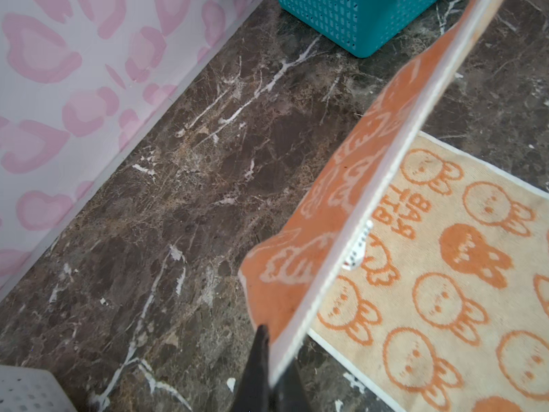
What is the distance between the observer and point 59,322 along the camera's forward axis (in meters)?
0.26

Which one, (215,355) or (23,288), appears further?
(23,288)

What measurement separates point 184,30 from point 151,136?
16.8 centimetres

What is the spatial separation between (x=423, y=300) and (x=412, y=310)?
0.01 m

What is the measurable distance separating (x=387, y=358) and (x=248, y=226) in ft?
0.61

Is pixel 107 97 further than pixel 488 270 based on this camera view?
Yes

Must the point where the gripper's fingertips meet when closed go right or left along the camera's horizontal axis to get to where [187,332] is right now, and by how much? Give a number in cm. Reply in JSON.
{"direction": "left", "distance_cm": 9.0}

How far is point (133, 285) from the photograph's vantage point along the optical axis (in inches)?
10.52

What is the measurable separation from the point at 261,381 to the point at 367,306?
0.20 metres

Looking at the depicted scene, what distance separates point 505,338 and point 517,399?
0.140 feet

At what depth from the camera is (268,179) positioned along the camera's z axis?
29.4 cm

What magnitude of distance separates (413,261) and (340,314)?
3.63 inches

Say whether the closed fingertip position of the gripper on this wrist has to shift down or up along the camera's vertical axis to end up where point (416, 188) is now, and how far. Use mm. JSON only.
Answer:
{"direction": "up", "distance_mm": 70}

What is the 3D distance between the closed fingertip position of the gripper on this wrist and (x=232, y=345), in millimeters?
168

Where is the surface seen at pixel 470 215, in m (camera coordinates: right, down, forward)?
(0.210, 0.009, 0.252)

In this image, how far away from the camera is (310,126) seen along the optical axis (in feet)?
1.03

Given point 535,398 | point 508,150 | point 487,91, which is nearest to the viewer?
point 535,398

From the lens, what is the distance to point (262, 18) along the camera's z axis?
1.309 feet

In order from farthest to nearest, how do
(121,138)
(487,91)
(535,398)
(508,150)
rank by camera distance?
(121,138), (487,91), (508,150), (535,398)

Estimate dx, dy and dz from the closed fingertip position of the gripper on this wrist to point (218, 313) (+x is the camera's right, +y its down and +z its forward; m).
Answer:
(-0.057, 0.057, 0.153)

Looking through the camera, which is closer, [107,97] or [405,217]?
[405,217]

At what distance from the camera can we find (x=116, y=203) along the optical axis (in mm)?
308

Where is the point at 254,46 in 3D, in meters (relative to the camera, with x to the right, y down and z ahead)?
(-0.033, -0.244, 0.377)

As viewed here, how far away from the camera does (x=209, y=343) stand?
0.780 ft

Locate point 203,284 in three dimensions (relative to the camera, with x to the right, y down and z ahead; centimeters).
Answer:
(-8.1, 8.2, 25.9)

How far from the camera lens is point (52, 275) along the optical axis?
0.928 feet

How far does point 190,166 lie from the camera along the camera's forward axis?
0.31m
